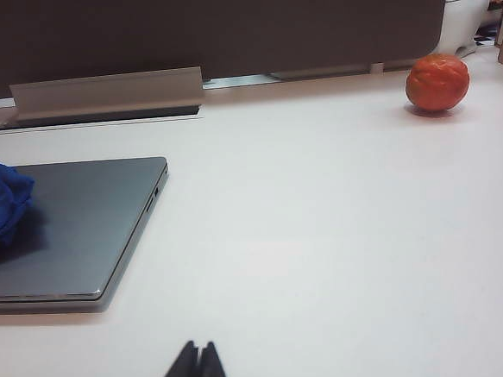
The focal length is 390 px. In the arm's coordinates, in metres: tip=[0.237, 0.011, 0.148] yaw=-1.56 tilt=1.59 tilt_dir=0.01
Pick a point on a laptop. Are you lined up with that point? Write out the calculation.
Laptop: at (78, 226)
Spot straight below the gripper: below the picture
Gap right in the picture ~ -0.156 m
Gap up in the picture ~ 0.240 m
Picture right, in the arm's axes = (cos(yaw), sin(yaw)) = (cos(-1.56), sin(-1.56)) = (0.011, -1.000)
Picture up, in the arm's axes = (-sin(yaw), cos(yaw)) = (1.000, 0.011)
Move = gap right * picture right + gap up * picture up = -0.156 * (0.011, -1.000) + 0.240 * (1.000, 0.011) = (0.238, 0.159) m
Goal = tip + move = (0.237, 0.011) + (0.238, 0.159) = (0.475, 0.170) m
Distance to move = sqrt(0.238**2 + 0.159**2) = 0.286 m
Lined up (within 0.02 m)? 0.286 >= 0.02, so no
